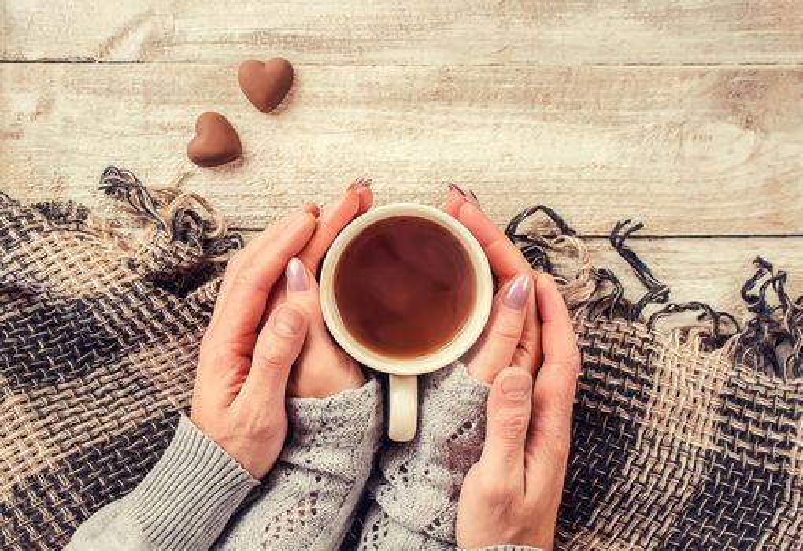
Q: Report the point-to-point distance between the heart-shaped chocolate seen at (x=265, y=82) and the white mug seen at (x=408, y=364).
A: approx 7.1 inches
Q: How much distance separates the camera from the heart-shaped chocolate seen at (x=265, y=82)?
A: I'd estimate 29.8 inches.
Q: Looking at this photo, what's the depth of the white mug?
A: About 27.8 inches.
Q: How far is the surface at (x=693, y=326) from me, looking through this camera?
A: That's 30.2 inches.
Q: Give me the range from the camera to the surface at (x=73, y=125).
A: That's 30.4 inches.
Q: Give me the direct distance from the surface at (x=693, y=326) to the surface at (x=73, y=125).
A: I'd say 14.5 inches.
Q: how far away is the surface at (x=293, y=452) from the camera in this shot
A: Maybe 28.5 inches.
Q: Distance, the surface at (x=293, y=452) to the surface at (x=441, y=293)?
A: Estimated: 4.5 inches.
